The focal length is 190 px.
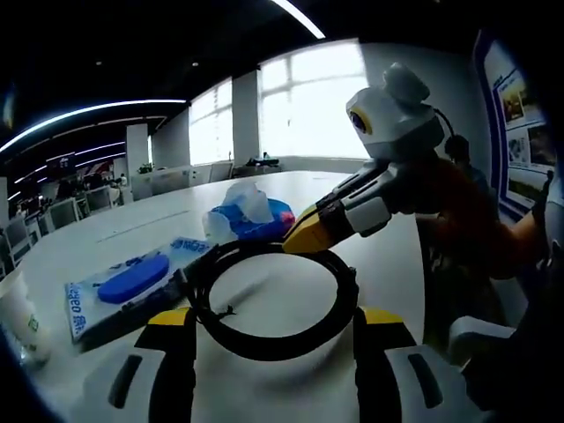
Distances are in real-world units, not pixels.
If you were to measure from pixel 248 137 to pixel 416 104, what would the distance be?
321.8 centimetres

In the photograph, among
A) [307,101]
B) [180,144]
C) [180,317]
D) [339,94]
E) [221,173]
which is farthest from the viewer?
[180,144]

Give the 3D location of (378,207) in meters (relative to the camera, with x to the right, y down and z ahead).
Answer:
(0.068, -0.011, 0.116)

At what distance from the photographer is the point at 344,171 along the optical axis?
210.9 cm

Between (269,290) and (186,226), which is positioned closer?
(269,290)

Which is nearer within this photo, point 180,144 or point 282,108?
point 282,108

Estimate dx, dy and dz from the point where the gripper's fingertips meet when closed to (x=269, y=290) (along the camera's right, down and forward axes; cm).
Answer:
(-0.8, 2.0, 6.2)

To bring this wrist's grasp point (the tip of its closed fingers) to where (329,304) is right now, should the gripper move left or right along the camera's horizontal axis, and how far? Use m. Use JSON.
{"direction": "right", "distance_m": 0.050}

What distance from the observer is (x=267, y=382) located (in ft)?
0.295

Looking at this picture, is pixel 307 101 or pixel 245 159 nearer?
pixel 307 101

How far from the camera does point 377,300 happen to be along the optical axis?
15.5cm

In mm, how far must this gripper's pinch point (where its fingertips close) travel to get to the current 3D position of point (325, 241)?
58

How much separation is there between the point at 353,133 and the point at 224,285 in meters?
2.295

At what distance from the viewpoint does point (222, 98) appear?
311.6 cm

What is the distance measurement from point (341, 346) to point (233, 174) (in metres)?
3.072

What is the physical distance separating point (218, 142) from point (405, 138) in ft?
13.009

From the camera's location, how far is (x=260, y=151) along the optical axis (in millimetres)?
2847

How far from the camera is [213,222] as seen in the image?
276mm

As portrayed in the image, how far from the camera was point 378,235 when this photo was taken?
301 mm

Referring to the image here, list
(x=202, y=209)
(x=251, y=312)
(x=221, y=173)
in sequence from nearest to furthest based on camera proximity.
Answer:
1. (x=251, y=312)
2. (x=202, y=209)
3. (x=221, y=173)

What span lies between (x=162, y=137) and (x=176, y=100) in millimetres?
1776

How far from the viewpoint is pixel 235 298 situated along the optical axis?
17.5cm

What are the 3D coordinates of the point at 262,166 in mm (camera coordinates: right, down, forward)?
(-247, -793, 2542)

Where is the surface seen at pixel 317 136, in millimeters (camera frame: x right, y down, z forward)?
(505, -1160, 2258)

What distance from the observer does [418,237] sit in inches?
10.99

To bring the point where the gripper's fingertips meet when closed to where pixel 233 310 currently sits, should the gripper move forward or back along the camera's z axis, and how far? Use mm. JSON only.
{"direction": "forward", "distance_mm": 34}

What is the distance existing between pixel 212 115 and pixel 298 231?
425.2cm
